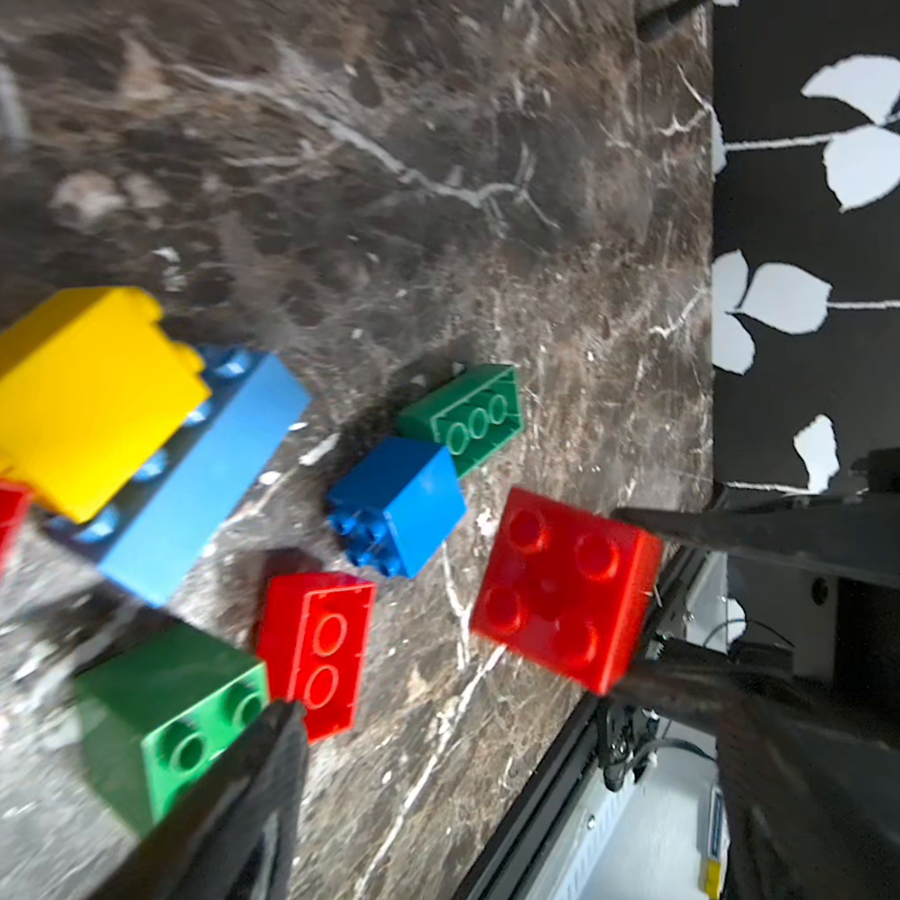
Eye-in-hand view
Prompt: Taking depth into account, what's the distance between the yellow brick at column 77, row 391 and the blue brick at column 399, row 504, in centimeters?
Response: About 10.8 centimeters apart.

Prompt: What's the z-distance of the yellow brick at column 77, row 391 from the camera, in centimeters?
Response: 12.6 centimeters.

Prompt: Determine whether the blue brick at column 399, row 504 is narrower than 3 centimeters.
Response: no

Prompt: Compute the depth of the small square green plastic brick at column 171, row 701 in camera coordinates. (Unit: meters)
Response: That's 0.149 meters.

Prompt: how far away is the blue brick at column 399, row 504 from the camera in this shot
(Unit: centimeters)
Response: Around 21.2 centimeters.

